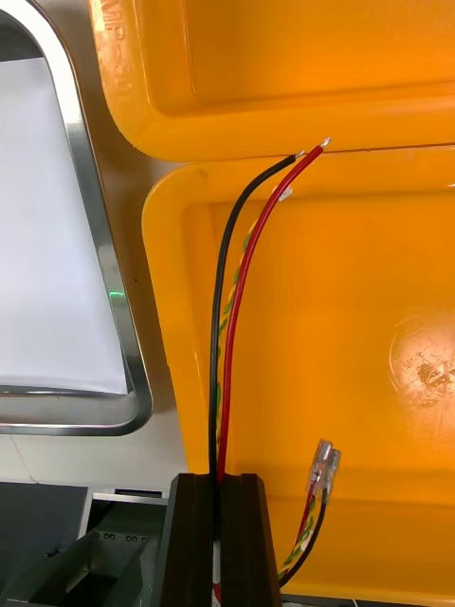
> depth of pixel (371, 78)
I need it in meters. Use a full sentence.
In this image, the depth of pixel (371, 78) is roughly 0.174 m.
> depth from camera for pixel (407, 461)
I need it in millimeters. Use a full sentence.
In this image, the depth of pixel (407, 461) is roughly 286 mm.
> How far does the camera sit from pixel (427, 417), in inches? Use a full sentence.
Pixel (427, 417) is at a depth of 10.4 in.
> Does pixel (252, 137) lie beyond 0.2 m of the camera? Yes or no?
no
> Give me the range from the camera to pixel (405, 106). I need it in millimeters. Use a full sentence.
Pixel (405, 106) has a depth from the camera of 124 mm.
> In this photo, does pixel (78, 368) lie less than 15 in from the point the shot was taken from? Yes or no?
yes
